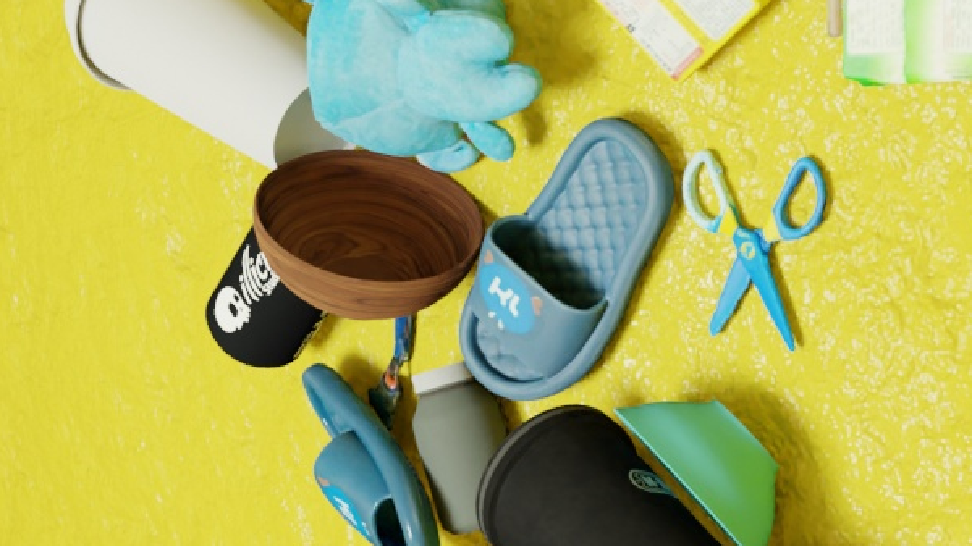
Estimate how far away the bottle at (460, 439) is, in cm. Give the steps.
Opposite edges: (426, 370), (479, 532)
Real size ≈ 11.3 cm
Size in pixels = sqrt((479 - 426)^2 + (532 - 370)^2) = 170 px
Focal length ≈ 1480 px
Distance from the camera = focal length * real size / size in pixels = 1480 * 11.3 / 170 = 98.4 cm
